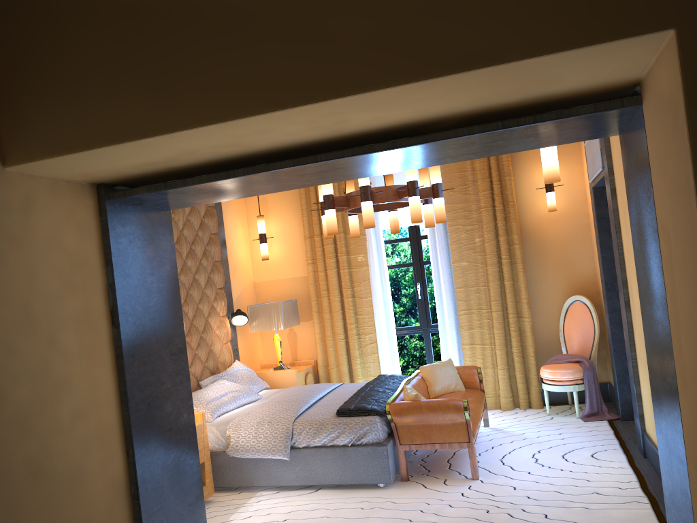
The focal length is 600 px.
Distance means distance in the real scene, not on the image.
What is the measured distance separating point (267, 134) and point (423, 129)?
70 cm

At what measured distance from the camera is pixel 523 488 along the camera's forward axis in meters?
4.16

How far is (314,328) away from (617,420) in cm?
329

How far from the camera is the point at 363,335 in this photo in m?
6.88

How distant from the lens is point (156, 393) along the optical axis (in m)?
3.21

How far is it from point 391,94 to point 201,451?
11.1 ft

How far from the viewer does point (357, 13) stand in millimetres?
2040

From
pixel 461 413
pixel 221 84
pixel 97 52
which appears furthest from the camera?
pixel 461 413

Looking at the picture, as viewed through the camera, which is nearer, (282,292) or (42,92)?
(42,92)

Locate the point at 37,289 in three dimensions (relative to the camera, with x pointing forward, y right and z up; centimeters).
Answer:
(256, -132, -7)

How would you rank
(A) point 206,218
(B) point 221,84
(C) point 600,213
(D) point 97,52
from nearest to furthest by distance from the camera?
(B) point 221,84
(D) point 97,52
(C) point 600,213
(A) point 206,218

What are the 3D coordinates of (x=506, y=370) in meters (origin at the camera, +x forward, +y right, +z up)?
(6.38, 1.66, -1.02)

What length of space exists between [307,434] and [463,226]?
3012mm

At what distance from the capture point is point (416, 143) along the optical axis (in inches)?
100

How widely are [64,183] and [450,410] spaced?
2992mm

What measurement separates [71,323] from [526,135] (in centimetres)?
219

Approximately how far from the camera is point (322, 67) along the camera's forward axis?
2.08 meters

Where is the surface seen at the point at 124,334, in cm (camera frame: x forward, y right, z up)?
(301, -112, -30)

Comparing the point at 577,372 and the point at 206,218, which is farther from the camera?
the point at 206,218

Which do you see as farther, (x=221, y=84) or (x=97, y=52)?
(x=97, y=52)

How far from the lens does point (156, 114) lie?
226 cm

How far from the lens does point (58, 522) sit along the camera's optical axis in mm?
2518

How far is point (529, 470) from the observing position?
451 cm
